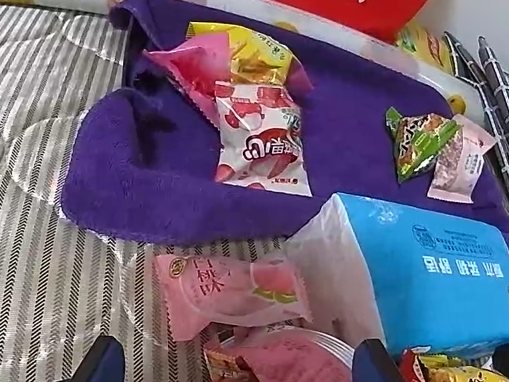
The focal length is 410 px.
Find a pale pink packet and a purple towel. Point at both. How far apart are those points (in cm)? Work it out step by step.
Pale pink packet: pixel (206, 292), depth ≈ 18.0 cm
Purple towel: pixel (154, 189), depth ≈ 18.8 cm
Offset across the image ≈ 5.3 cm
Depth offset = 18.8 - 18.0 = 0.8 cm
Distance = √(offset across the image² + depth offset²) = √(5.3² + 0.8²) = 5.4 cm
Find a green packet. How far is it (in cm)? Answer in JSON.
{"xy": [418, 138], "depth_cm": 31.5}
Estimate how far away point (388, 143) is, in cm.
35.4
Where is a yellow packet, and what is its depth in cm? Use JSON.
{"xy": [258, 59], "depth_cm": 23.9}
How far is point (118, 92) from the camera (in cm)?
19.9
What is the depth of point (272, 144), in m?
0.239
